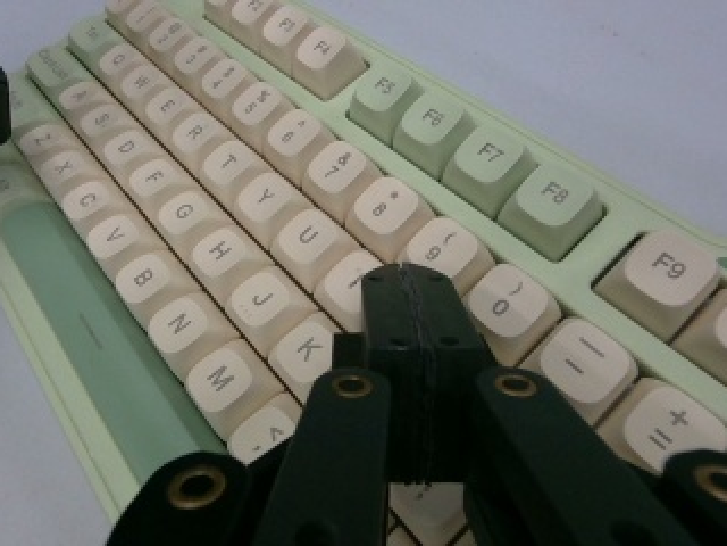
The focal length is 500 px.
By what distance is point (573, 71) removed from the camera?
0.18 metres

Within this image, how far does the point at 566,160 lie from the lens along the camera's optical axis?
0.13 m

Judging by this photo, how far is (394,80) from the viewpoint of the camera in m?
0.14

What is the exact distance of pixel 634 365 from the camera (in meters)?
0.10

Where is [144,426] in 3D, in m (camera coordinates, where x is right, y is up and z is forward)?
(-0.049, -0.035, 0.111)

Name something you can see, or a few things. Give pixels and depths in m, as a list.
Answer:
- keyboard (221, 205): 0.144 m

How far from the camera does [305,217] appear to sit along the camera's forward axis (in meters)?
0.13

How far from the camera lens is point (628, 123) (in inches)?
6.65

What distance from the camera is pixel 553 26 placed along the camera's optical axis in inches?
7.88

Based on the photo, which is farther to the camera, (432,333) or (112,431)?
(112,431)

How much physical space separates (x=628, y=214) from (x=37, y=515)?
0.17 meters

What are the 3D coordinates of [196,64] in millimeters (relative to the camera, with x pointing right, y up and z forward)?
(-56, 70, 165)

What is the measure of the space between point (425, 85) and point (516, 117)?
0.06 metres

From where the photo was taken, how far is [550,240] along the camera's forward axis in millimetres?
114

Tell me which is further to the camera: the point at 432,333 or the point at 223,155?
the point at 223,155

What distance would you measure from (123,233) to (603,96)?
16.7 centimetres

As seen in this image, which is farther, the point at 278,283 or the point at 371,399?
the point at 278,283

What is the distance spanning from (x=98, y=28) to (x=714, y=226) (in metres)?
0.23
